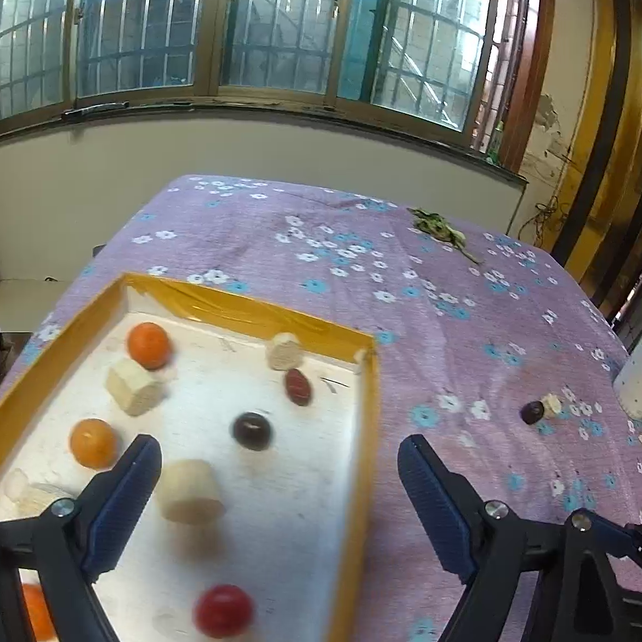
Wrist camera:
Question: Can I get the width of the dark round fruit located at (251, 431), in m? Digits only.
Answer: 0.027

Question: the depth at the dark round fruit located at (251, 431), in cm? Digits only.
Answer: 21.0

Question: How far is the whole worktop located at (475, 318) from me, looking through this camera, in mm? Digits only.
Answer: 368

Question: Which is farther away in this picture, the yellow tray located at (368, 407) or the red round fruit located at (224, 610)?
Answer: yellow tray

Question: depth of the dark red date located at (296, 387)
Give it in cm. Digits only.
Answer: 24.6

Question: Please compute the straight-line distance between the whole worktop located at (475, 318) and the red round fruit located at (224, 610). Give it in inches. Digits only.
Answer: 15.7

